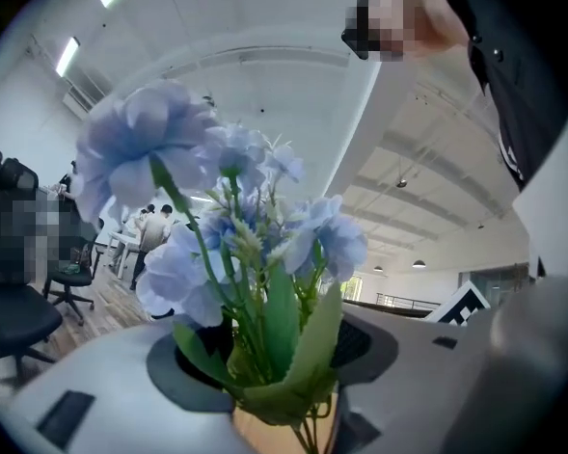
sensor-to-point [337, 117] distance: 2.15 m
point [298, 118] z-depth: 2.35 m
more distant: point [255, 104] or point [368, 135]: point [255, 104]
